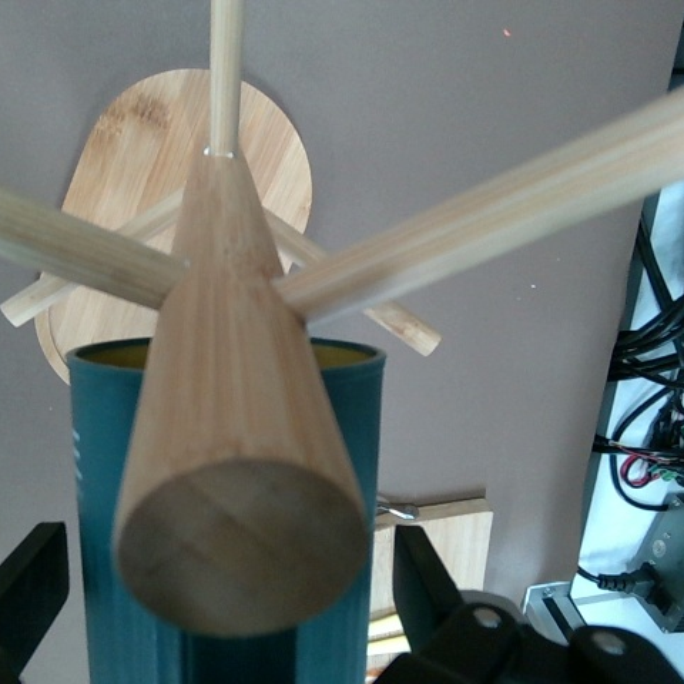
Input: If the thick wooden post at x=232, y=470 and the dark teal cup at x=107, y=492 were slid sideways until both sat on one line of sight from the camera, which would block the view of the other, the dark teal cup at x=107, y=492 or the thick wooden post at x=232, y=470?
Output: The thick wooden post
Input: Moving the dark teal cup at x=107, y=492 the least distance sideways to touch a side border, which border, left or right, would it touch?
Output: Left
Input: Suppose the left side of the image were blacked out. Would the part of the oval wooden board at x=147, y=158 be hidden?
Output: Yes
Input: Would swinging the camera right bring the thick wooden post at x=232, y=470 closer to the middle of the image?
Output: No
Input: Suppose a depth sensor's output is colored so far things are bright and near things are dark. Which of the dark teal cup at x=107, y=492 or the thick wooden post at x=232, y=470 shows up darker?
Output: The thick wooden post
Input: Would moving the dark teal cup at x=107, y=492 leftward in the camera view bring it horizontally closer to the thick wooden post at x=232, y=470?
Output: No
